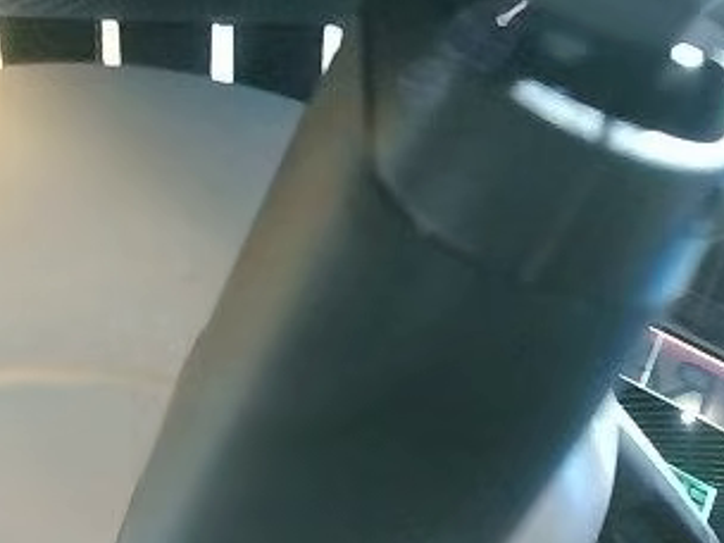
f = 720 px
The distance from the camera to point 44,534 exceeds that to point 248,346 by 5 cm.
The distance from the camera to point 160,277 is 9 cm.
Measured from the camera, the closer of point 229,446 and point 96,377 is point 229,446.
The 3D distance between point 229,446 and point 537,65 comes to 4 cm.
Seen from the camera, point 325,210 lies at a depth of 6 cm.
